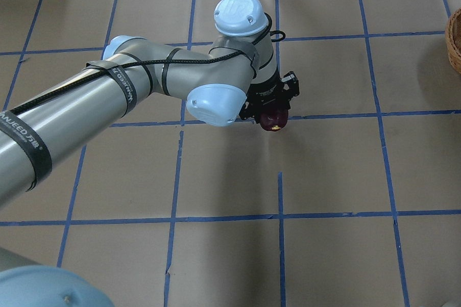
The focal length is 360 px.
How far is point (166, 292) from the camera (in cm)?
73.4
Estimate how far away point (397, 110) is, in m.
0.87
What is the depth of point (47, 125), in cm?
36.3
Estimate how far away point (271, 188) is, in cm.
81.0
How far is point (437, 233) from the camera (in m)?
0.75
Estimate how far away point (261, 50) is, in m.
0.55
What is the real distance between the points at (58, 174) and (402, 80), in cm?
88.0
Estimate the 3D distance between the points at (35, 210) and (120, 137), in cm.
24.5
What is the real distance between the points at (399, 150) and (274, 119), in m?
0.31
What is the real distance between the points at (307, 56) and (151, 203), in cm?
53.6
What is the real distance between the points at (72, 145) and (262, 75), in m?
0.33
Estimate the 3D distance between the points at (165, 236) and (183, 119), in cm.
28.4
